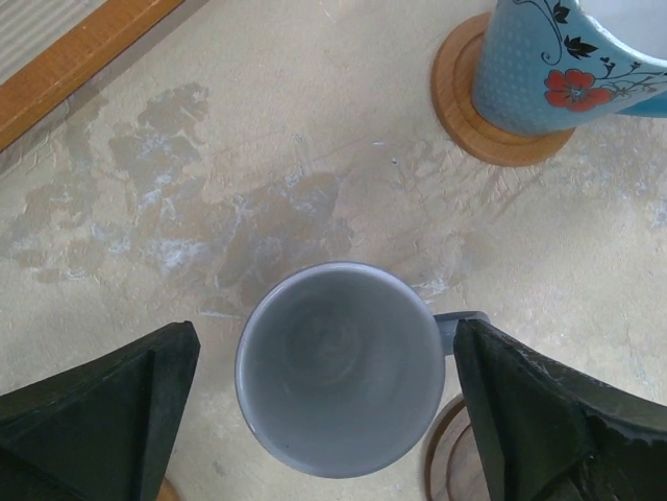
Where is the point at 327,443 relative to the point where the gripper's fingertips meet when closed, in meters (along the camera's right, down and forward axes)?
(0.000, 0.039, 0.004)

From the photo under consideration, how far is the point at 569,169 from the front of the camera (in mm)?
254

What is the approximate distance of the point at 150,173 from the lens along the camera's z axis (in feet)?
0.761

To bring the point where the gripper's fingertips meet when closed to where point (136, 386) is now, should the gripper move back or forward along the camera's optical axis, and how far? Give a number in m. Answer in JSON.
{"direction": "back", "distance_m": 0.040}

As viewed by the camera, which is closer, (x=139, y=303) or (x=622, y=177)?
(x=139, y=303)

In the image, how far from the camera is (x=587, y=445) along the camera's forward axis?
69 mm

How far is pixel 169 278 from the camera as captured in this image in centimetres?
22.7

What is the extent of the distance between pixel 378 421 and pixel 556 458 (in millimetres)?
85

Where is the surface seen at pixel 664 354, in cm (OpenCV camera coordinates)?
(19.0, 6.0, 24.7)

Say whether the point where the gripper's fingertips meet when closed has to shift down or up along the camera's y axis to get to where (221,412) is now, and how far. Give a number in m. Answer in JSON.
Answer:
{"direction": "down", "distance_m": 0.054}

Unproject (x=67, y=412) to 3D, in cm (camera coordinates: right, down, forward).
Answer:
(-4.8, 3.0, 8.2)

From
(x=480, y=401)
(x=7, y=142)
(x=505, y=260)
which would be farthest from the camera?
(x=505, y=260)

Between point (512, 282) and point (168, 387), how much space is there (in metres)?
0.188

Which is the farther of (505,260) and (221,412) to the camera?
(505,260)

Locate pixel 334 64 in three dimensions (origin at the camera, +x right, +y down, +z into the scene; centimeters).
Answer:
(0.1, -10.2, 24.8)

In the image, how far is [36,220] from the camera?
22.4cm

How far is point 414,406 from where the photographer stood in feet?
0.486

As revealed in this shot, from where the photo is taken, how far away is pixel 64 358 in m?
0.219

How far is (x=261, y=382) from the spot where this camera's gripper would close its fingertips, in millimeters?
28

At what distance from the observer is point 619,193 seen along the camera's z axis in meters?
0.255

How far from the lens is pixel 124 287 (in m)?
0.225

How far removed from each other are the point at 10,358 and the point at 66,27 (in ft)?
0.550

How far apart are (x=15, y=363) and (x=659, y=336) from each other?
340mm

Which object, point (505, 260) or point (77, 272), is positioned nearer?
point (77, 272)

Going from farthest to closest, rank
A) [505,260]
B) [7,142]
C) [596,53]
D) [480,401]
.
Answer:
[505,260]
[7,142]
[596,53]
[480,401]

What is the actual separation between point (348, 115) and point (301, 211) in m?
0.059

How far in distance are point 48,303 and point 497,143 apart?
0.805ft
